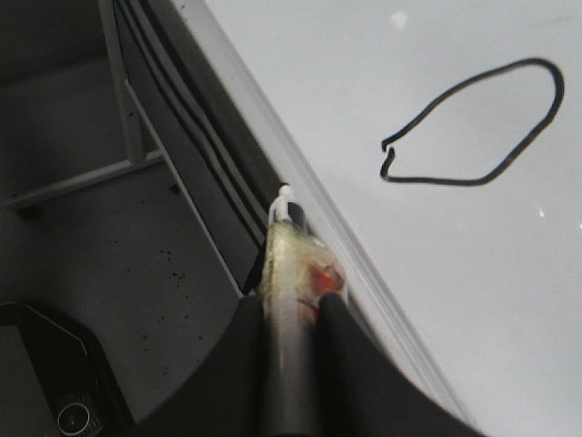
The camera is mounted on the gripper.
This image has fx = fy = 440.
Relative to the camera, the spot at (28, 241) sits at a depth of 42in.
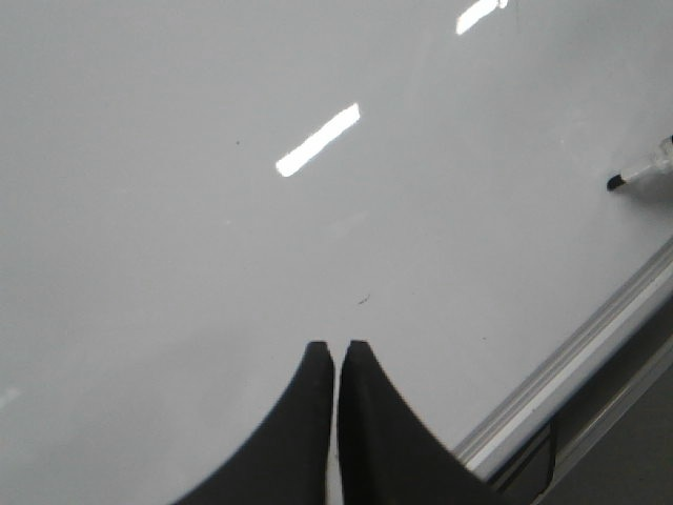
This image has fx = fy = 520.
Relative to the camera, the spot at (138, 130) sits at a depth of 7in.
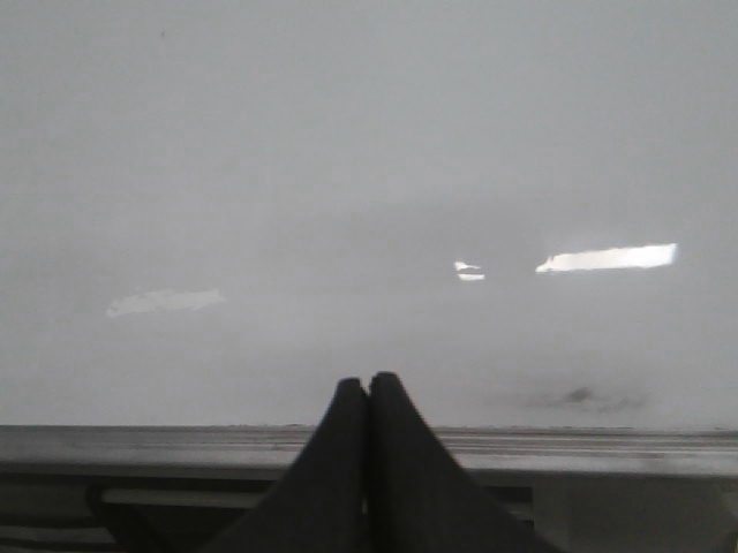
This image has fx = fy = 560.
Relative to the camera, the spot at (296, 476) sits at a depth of 3in.
